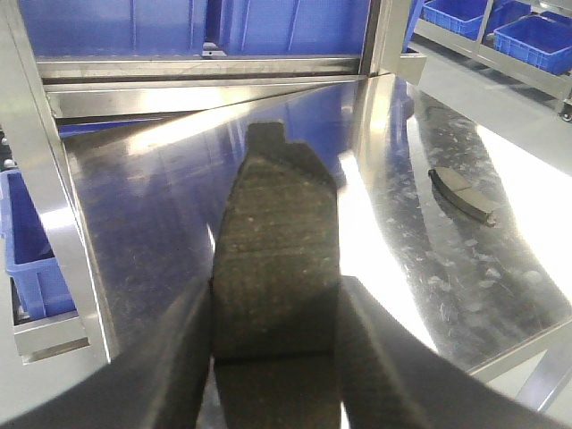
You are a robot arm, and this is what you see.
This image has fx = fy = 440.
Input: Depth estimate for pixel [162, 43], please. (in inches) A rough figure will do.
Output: 31
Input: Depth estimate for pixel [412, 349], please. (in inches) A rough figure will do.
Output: 3
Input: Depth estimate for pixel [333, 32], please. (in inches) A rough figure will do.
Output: 35
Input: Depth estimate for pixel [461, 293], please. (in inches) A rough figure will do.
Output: 17
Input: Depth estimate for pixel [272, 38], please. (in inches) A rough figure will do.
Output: 33
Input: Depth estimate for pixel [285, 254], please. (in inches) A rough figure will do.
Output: 4
